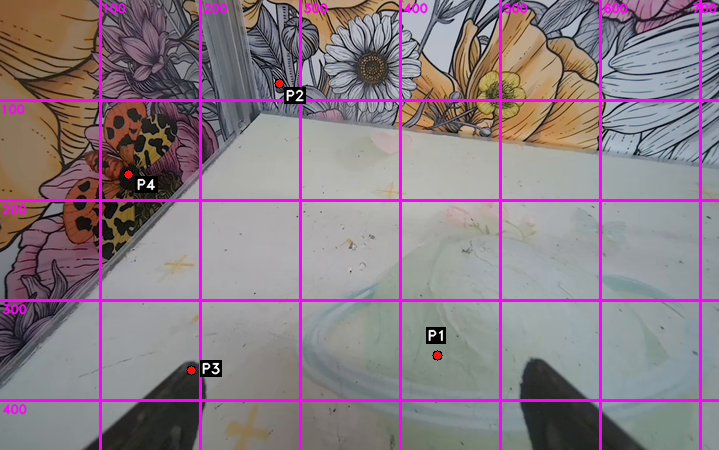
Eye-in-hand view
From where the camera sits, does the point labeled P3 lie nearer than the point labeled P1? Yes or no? yes
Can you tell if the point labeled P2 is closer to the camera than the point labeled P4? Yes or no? no
